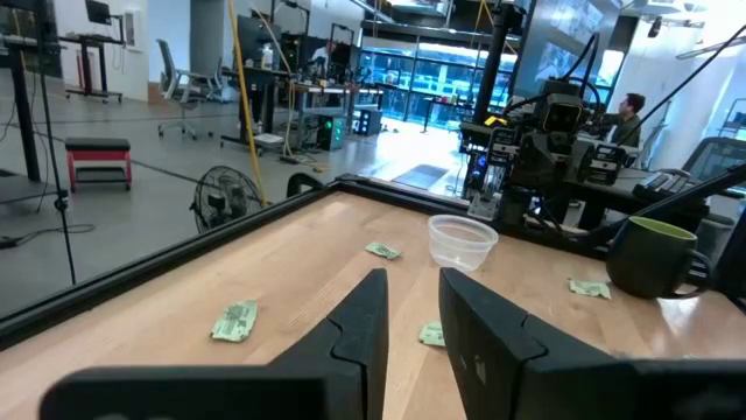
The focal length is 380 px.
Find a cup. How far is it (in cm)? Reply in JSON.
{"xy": [651, 254], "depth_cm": 54.2}
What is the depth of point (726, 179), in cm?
61.8
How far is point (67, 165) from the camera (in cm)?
311.4
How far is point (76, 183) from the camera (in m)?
2.93
